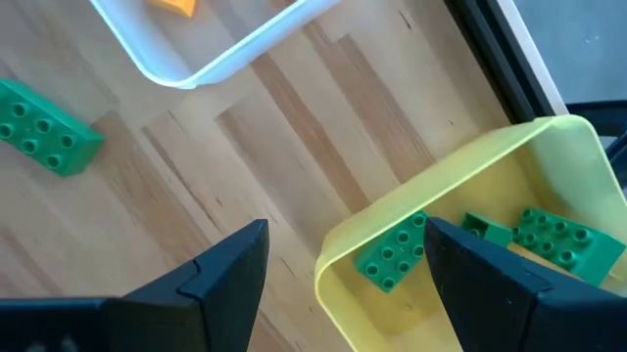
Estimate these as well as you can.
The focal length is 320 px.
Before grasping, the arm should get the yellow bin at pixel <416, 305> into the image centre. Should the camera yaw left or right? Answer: right
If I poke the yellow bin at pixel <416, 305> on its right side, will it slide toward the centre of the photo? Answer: yes
